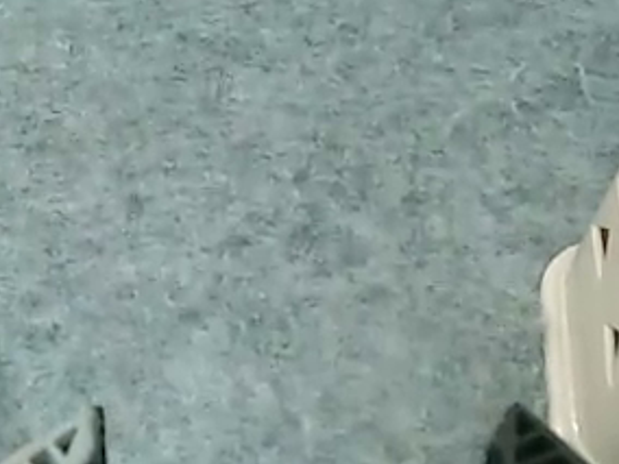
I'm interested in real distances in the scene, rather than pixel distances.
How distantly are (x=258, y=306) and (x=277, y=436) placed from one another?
0.04m

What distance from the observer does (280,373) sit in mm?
224

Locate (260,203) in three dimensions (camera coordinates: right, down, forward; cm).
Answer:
(-1.3, -0.7, 25.5)

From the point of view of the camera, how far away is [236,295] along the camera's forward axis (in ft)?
0.78

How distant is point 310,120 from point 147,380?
3.68 inches

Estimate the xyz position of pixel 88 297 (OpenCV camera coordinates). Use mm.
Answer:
(-53, 16, 232)

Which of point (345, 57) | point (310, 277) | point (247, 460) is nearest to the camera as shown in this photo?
point (247, 460)

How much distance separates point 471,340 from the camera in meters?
0.23

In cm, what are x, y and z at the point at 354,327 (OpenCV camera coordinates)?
(1.1, 2.3, 23.4)

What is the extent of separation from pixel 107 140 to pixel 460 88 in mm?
102

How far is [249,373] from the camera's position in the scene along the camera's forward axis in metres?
0.22

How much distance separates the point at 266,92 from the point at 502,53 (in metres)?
0.07

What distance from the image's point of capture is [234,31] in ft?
0.97

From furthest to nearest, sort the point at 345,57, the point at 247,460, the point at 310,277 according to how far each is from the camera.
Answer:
the point at 345,57 → the point at 310,277 → the point at 247,460

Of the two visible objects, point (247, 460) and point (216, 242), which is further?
point (216, 242)

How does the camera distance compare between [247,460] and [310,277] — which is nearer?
[247,460]

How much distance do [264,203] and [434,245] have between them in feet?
0.15

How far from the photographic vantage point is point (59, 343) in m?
0.22

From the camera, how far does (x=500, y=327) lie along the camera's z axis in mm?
238

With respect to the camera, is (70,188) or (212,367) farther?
(70,188)

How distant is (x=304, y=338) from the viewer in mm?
231

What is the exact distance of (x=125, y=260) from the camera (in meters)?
0.24
